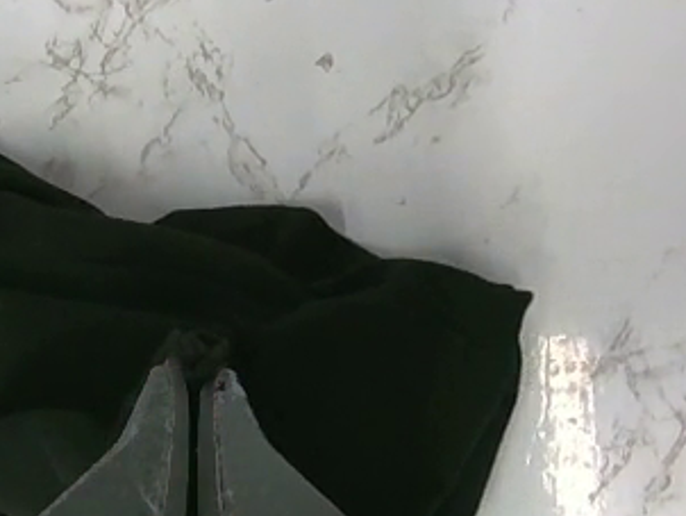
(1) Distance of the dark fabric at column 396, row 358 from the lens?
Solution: roughly 241 millimetres
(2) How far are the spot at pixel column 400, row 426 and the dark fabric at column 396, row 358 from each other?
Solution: roughly 18 millimetres
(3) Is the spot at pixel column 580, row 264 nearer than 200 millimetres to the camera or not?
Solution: nope
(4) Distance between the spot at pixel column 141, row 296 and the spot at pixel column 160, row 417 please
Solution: roughly 125 millimetres
